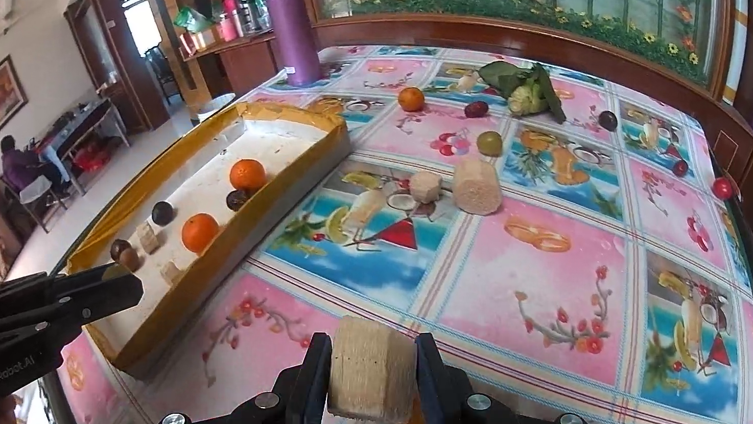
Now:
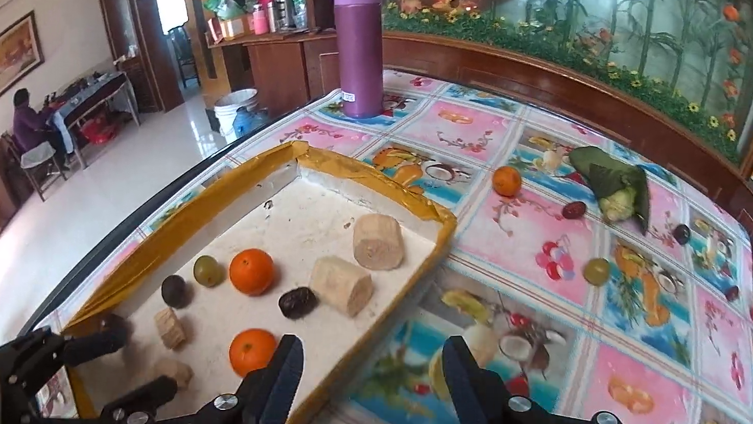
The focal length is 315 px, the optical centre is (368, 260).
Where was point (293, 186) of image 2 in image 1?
[242, 137]
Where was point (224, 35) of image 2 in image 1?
[196, 47]
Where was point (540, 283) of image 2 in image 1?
[432, 159]
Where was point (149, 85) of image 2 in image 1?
[134, 107]
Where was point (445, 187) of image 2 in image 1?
[360, 114]
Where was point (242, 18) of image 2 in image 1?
[211, 28]
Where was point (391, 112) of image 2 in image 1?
[328, 76]
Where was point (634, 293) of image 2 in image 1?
[540, 161]
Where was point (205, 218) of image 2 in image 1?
[176, 165]
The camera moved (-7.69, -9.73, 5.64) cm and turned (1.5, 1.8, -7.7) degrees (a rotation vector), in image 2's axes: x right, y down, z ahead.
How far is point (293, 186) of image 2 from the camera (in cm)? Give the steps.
Same point in image 1: (242, 137)
Lens distortion: too large to triangulate
Depth ≈ 30.7 cm
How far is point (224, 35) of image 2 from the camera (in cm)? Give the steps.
Same point in image 1: (196, 47)
Lens distortion: too large to triangulate
Depth ≈ 137.4 cm
